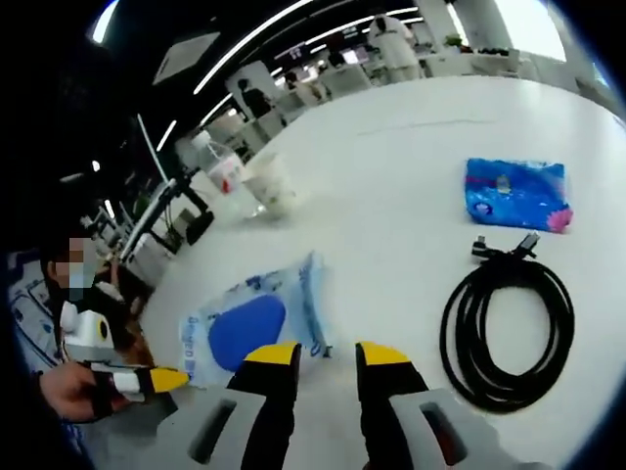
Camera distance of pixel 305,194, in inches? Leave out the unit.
12.5
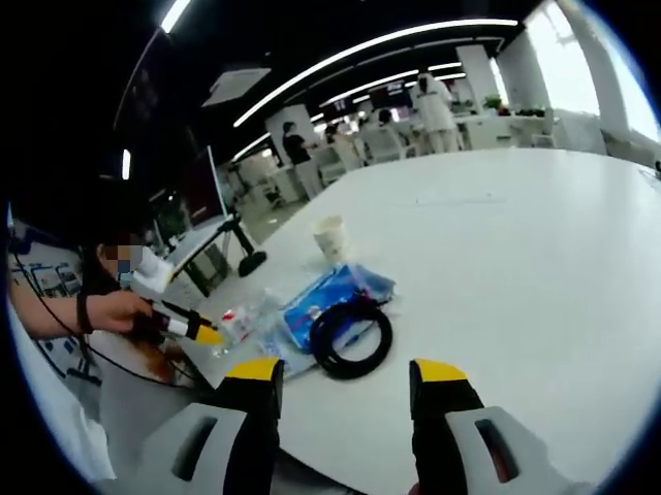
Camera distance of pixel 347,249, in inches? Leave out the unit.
16.8
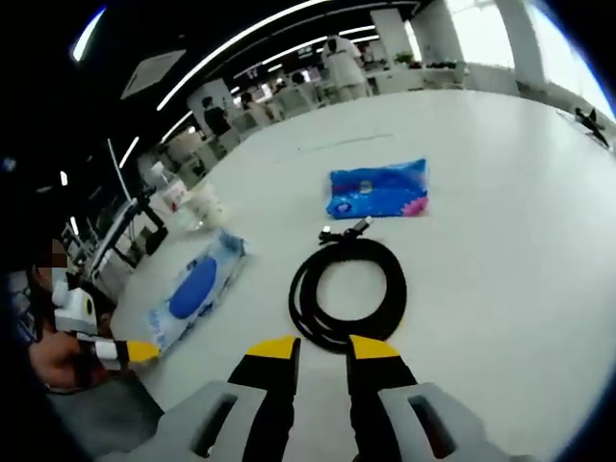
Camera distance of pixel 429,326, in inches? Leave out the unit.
5.1
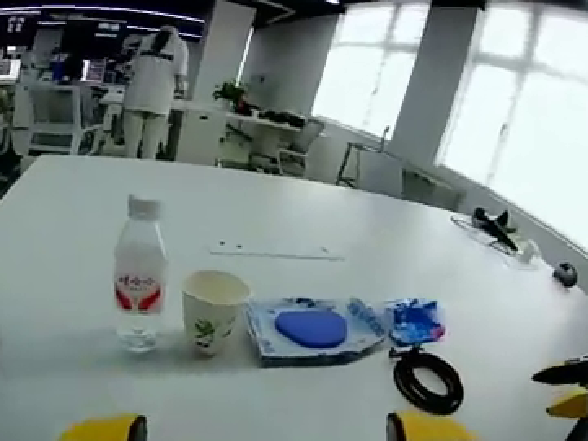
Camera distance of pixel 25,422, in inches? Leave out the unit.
7.7
